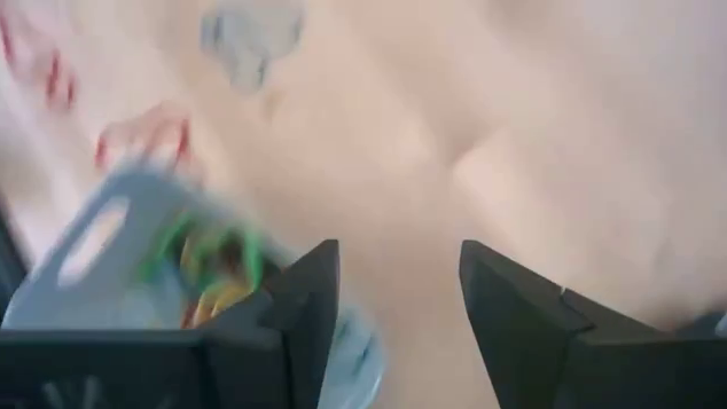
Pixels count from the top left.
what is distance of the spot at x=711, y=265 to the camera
24.4 cm

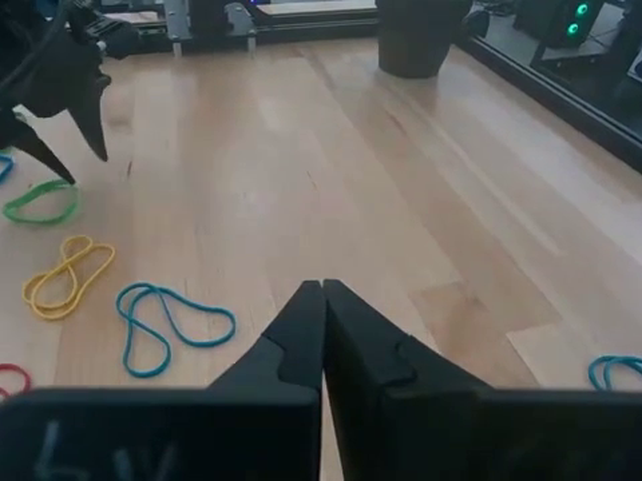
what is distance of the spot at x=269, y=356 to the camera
7.0 cm

